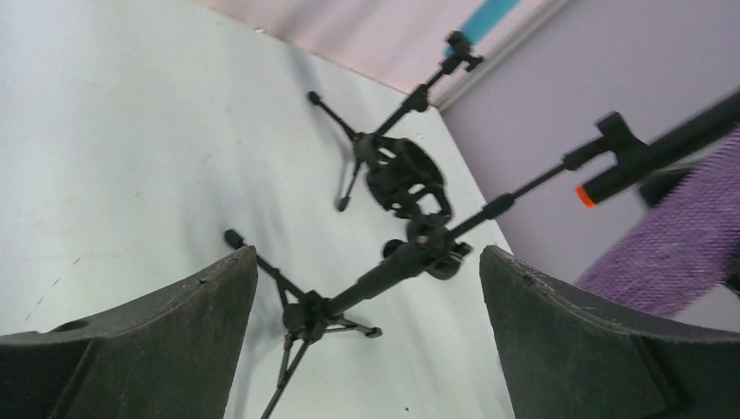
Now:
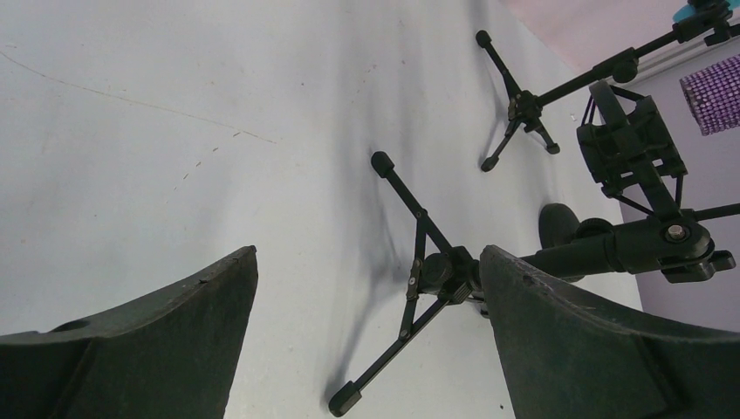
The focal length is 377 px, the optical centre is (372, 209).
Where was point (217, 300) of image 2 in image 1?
on the gripper
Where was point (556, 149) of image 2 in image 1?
hidden
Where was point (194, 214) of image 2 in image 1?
hidden
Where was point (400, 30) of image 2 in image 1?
[230, 115]
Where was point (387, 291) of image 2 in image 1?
[266, 348]
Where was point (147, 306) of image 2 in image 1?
on the gripper
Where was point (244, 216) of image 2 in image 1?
hidden
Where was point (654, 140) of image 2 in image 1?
[407, 173]
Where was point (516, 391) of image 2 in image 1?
on the gripper
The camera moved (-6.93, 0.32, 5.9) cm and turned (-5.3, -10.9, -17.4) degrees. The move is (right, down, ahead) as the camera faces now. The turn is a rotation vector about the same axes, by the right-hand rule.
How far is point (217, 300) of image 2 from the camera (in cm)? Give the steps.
Same point in image 1: it moves with the camera, so can't triangulate
Estimated depth ≈ 11.2 cm
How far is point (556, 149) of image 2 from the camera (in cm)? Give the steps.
Same point in image 1: hidden, so can't triangulate
Estimated depth ≈ 56.6 cm
